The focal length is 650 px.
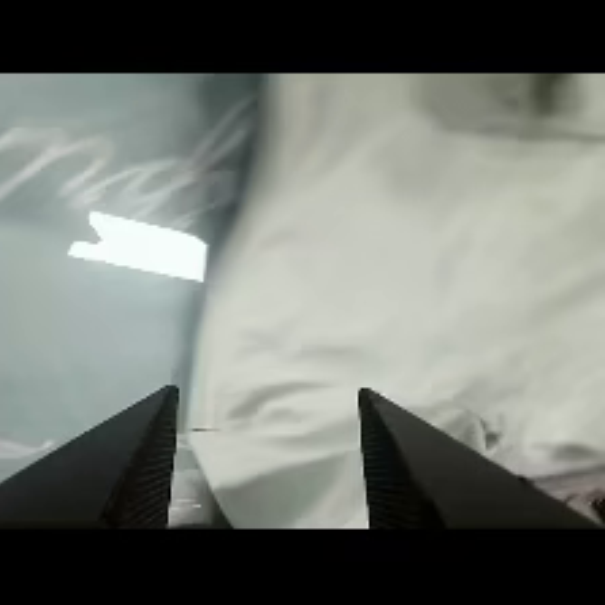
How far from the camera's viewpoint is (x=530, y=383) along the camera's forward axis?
0.410 m

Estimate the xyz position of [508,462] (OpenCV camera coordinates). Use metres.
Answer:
(0.159, 0.123, 0.505)

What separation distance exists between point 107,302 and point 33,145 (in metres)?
0.056

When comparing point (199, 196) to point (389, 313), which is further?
point (389, 313)

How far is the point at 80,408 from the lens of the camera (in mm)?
213

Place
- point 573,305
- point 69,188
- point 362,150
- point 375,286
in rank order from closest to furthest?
point 69,188
point 362,150
point 375,286
point 573,305

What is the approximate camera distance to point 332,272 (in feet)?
0.756

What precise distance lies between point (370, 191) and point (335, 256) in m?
0.026

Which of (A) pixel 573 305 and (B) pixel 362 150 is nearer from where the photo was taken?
(B) pixel 362 150

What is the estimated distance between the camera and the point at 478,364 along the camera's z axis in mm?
351

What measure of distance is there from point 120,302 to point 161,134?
5.5 cm

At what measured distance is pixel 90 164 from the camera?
0.154 metres

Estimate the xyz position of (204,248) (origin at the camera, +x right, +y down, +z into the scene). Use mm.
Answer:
(-29, -16, 192)

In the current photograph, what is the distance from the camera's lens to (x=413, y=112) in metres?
0.200

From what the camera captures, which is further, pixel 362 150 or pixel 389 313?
pixel 389 313

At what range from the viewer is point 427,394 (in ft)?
1.123

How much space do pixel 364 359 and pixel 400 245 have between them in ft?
0.212

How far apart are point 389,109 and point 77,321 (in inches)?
4.35

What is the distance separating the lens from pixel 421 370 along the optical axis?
12.60 inches

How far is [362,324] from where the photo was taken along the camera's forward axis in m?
0.264

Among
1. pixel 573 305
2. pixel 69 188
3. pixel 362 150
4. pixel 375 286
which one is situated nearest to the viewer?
pixel 69 188

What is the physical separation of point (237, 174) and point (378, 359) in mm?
137

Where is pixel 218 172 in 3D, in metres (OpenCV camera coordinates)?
(-0.023, -0.035, 0.175)
